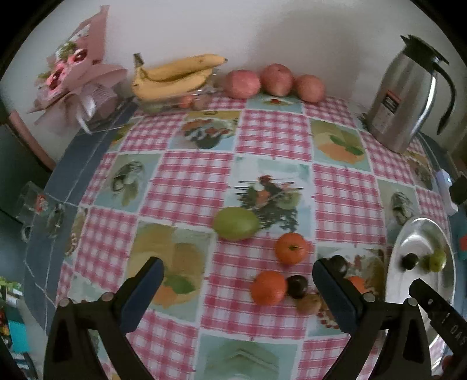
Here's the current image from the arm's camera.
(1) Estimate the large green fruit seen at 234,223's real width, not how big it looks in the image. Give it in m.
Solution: 0.038
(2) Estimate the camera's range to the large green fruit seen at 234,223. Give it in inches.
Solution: 7.7
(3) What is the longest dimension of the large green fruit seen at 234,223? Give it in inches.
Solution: 2.1
